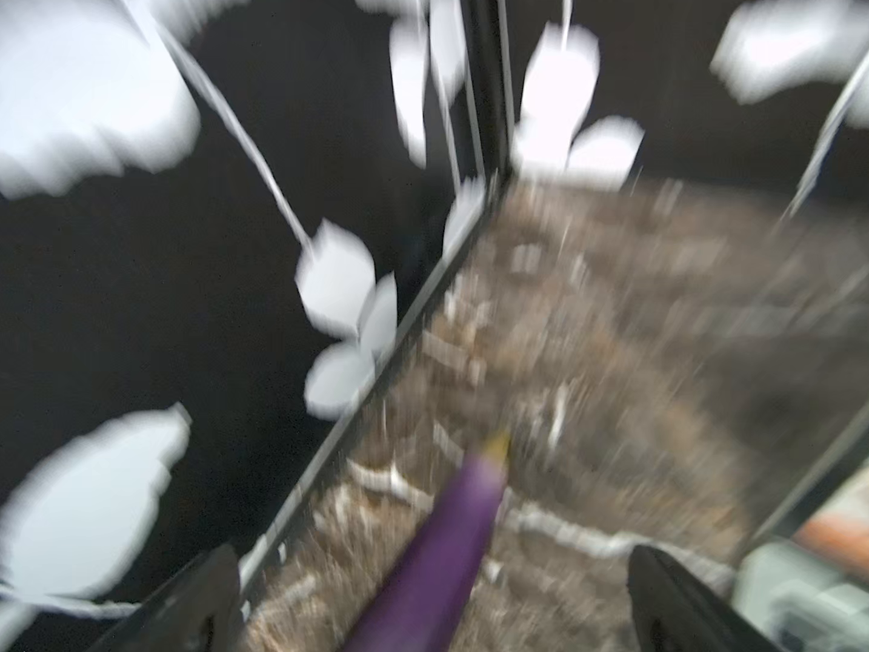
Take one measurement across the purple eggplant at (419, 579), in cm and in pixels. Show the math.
Actual size ≈ 4.5 cm
Endpoints: (393, 564), (466, 605)
Size in the image = √((466 − 393)² + (605 − 564)²) = 84 px
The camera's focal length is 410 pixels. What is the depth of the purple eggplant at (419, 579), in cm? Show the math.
Depth = focal length × actual size ÷ size in the image = 410 × 4.5 ÷ 84 = 22.0 cm
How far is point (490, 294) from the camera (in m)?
0.378
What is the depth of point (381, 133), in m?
0.348
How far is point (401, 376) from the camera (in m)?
0.350
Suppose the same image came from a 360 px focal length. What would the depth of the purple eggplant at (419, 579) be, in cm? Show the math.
Depth = focal length × actual size ÷ size in the image = 360 × 4.5 ÷ 84 = 19.3 cm
